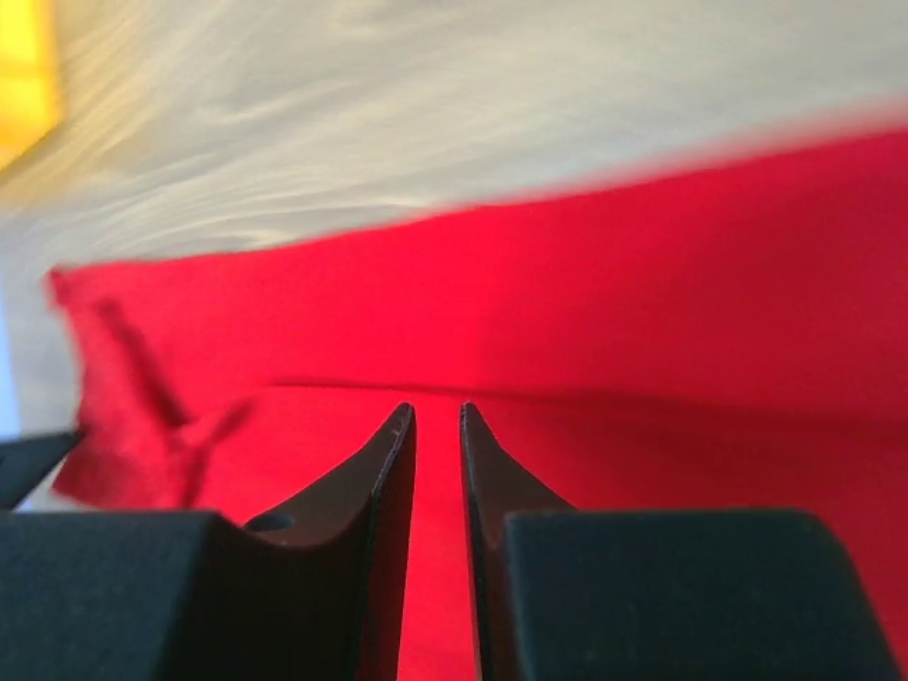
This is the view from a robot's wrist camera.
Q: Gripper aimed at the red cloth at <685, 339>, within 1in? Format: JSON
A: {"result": false}
